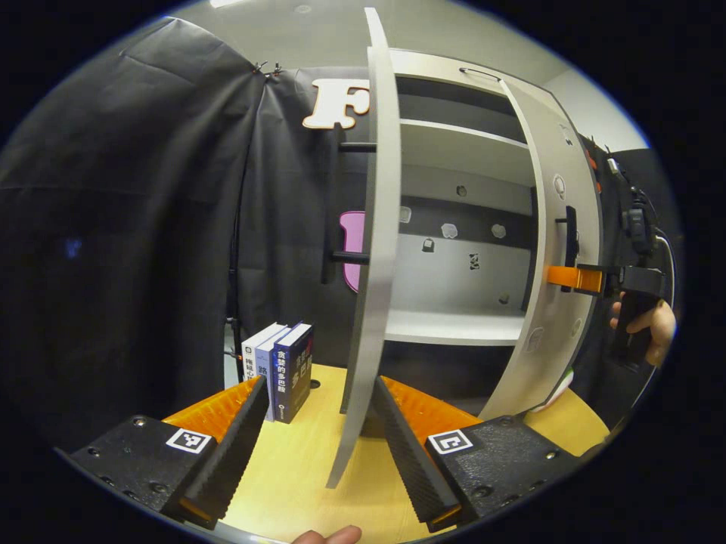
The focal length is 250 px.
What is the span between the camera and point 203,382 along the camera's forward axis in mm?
559

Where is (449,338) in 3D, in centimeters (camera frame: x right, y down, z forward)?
(15.6, 13.1, 39.4)

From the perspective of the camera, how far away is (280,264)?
685 mm

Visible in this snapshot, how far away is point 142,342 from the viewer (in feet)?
1.238

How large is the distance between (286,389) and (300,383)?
2.76 inches

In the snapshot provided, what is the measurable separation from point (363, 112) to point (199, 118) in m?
0.505

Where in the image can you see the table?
[300, 468]

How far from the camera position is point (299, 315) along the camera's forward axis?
0.718m

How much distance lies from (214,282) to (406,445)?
65.6 centimetres

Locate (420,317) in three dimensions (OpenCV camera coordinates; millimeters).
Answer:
(130, 114, 521)

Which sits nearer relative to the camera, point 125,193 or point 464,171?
point 125,193

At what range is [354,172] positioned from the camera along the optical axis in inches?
25.98

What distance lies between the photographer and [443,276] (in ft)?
2.169

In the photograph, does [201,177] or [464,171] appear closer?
[201,177]

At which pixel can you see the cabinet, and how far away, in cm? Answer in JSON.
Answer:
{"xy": [467, 226], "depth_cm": 64.2}

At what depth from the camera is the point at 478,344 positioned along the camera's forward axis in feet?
1.297

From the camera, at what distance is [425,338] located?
394mm

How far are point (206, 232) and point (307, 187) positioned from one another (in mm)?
332

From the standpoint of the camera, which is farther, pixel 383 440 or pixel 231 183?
pixel 231 183
